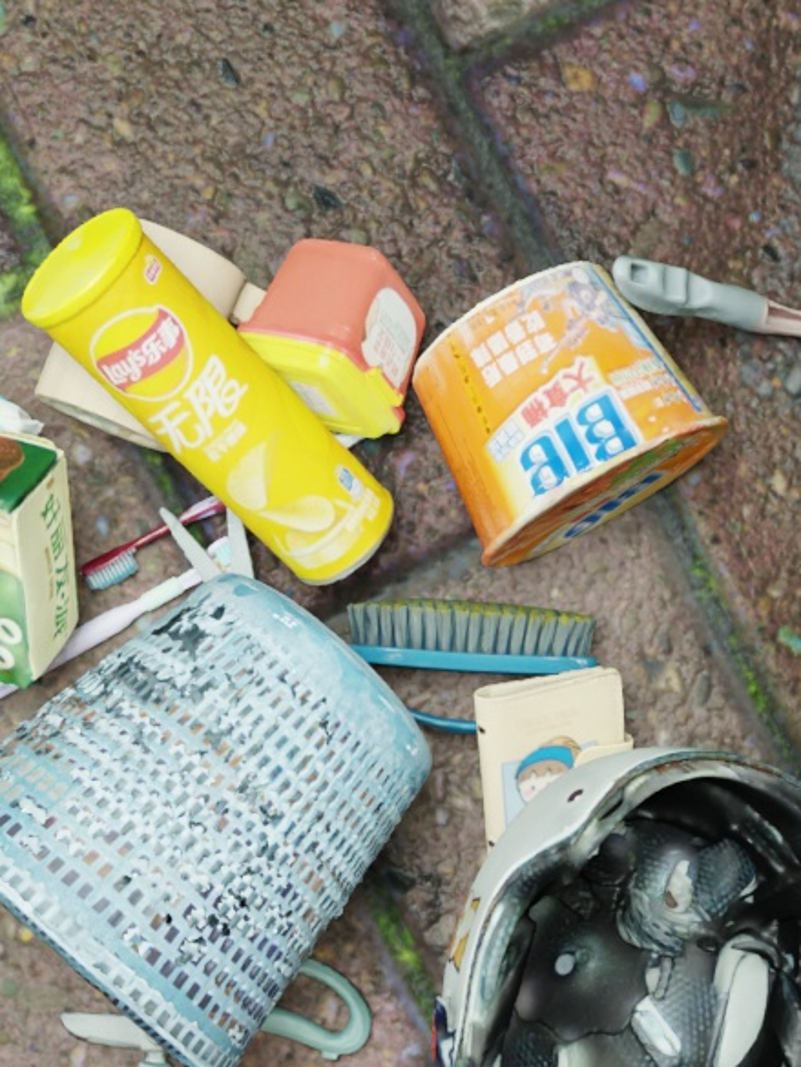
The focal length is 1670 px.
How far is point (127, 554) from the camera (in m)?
0.930
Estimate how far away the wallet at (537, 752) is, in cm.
92.7
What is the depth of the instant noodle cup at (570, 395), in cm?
89.7
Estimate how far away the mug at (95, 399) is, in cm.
91.2
